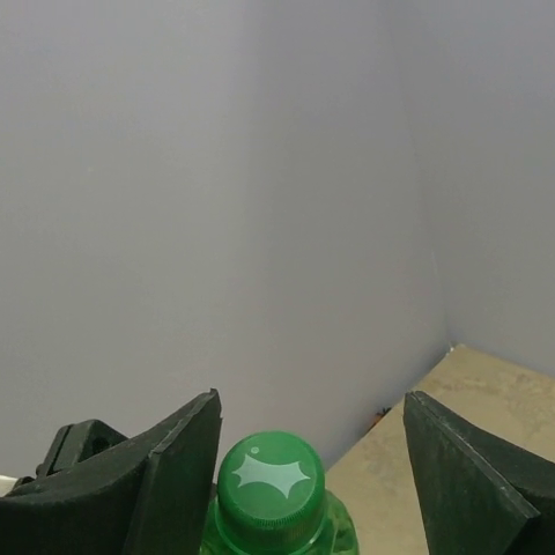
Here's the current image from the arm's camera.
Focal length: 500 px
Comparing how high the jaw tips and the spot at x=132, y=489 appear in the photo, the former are higher.
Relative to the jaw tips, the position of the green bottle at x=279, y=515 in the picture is lower.
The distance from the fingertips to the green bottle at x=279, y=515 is 35 mm.
